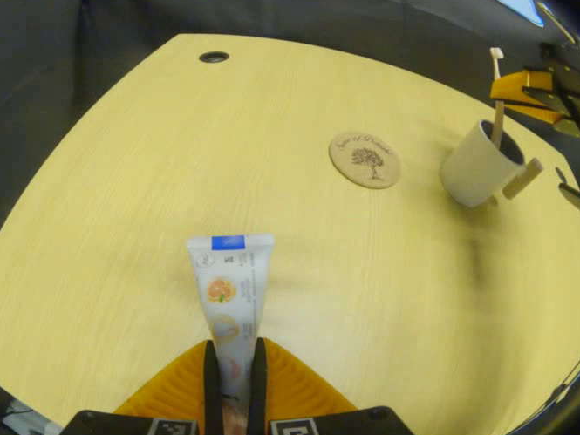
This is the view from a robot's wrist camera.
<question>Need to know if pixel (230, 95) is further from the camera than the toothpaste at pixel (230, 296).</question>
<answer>Yes.</answer>
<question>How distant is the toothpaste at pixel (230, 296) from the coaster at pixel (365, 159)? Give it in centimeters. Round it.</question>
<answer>About 31 cm, straight-line.</answer>
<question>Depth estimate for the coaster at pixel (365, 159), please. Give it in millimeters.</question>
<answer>Somewhere near 360 mm.</answer>
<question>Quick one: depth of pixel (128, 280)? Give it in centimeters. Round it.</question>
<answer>Roughly 23 cm.</answer>
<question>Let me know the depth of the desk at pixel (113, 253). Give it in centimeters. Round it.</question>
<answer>24 cm from the camera.</answer>
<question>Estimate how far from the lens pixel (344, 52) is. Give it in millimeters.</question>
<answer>Estimated at 538 mm.</answer>
